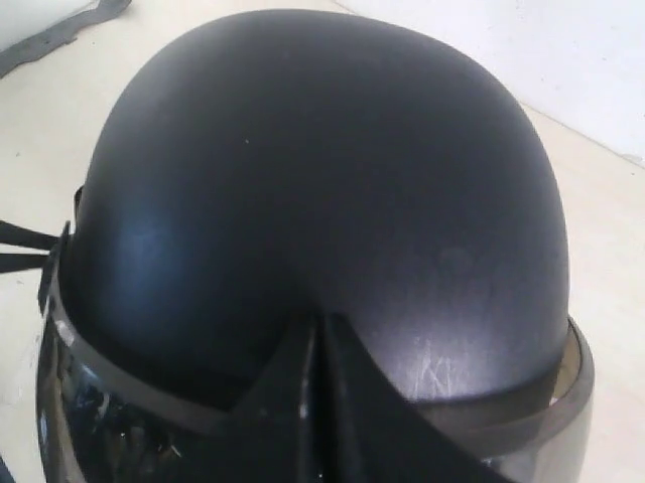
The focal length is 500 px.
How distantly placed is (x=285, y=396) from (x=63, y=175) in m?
0.623

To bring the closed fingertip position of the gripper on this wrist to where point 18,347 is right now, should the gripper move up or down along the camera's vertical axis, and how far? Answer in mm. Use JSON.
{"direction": "down", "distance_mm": 104}

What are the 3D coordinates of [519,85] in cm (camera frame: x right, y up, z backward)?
(24.3, 16.2, -61.3)

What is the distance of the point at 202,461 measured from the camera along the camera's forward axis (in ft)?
0.205

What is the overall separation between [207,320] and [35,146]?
63.3cm

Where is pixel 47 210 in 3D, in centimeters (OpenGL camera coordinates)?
(-32.4, 0.7, -59.4)

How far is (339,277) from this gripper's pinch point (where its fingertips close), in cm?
1.8

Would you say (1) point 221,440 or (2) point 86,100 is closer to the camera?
(1) point 221,440

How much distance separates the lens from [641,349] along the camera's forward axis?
1.487ft

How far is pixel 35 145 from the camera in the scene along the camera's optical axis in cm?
64.4

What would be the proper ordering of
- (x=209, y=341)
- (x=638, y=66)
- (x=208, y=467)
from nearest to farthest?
(x=208, y=467) < (x=209, y=341) < (x=638, y=66)

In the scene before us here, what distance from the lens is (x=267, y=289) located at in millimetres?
121

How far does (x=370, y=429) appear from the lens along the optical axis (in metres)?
0.072

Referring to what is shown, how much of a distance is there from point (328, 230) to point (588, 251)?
0.462 m

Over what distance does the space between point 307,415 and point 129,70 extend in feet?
2.314

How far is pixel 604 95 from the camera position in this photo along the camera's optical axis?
1.788ft

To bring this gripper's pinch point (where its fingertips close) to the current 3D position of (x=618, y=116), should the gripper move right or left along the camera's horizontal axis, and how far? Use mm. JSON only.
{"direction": "right", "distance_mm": 327}

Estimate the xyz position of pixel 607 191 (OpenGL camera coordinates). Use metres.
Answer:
(0.302, 0.027, -0.529)

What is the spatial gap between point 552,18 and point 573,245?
0.777 ft

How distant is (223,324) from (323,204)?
39mm

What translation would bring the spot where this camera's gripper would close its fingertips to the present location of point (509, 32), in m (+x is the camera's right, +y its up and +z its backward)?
(0.216, 0.243, -0.452)

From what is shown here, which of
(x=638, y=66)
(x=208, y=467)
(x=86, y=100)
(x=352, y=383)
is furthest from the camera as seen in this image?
(x=86, y=100)

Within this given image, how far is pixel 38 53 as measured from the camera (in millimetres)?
724

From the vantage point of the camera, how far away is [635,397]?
1.430 ft

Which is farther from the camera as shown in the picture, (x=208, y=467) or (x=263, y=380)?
(x=263, y=380)

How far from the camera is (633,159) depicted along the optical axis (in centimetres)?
55.1

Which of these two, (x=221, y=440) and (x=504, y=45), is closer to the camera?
(x=221, y=440)
